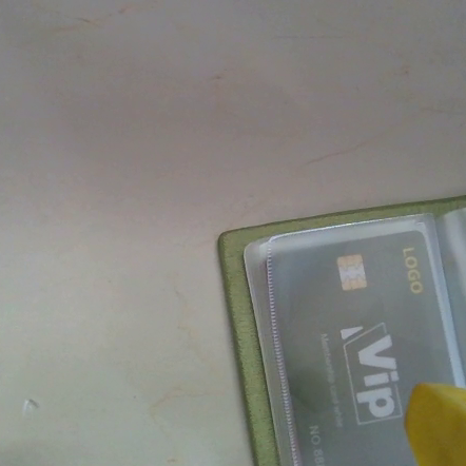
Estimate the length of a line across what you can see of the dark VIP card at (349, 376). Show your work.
Actual size ≈ 5.4 cm
Edge pixels: (289, 384), (450, 363)
Size in pixels = √((450 - 289)² + (384 - 363)²) = 162 px
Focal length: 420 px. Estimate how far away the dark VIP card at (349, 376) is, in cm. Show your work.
Distance = focal length × actual size / size in pixels = 420 × 5.4 / 162 = 14.0 cm
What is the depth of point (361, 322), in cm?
13.8
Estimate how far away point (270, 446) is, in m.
0.14
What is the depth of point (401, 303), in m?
0.14
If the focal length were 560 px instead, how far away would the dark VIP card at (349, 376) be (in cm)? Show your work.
Distance = focal length × actual size / size in pixels = 560 × 5.4 / 162 = 18.7 cm
